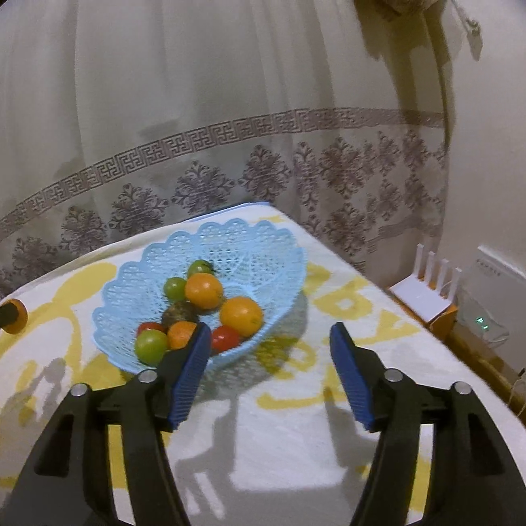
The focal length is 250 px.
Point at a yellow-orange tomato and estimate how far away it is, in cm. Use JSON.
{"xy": [204, 291], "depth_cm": 23.7}
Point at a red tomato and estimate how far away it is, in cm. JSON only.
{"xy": [225, 336], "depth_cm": 18.3}
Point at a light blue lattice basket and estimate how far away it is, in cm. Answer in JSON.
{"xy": [258, 261], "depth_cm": 28.1}
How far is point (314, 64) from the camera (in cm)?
39.1
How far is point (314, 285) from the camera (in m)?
0.264
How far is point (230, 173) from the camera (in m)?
0.530
